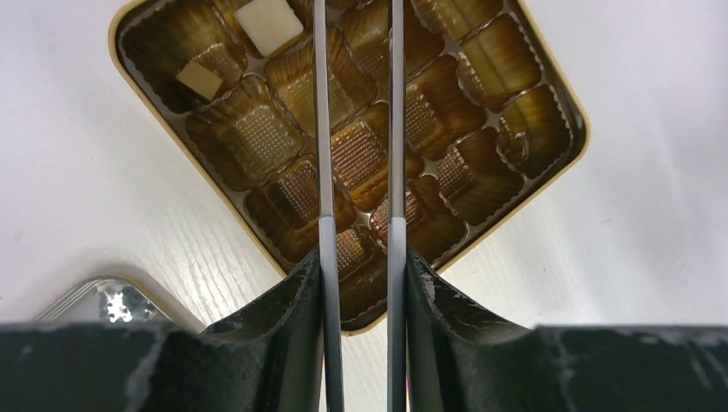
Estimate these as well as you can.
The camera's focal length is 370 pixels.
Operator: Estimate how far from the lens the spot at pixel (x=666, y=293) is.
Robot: about 29.7 centimetres
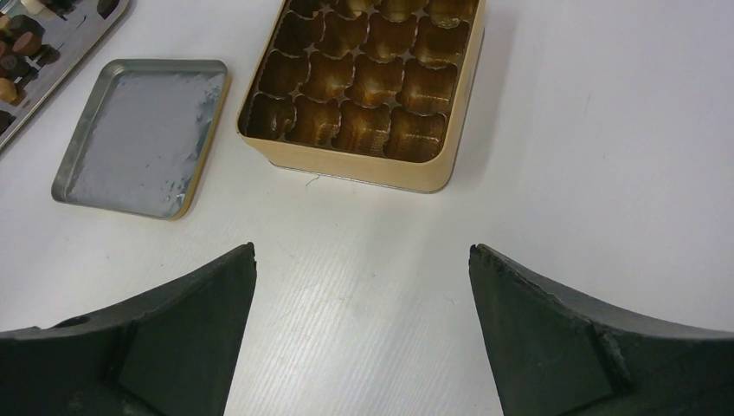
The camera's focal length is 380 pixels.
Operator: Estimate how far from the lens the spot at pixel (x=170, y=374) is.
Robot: about 8.2 centimetres
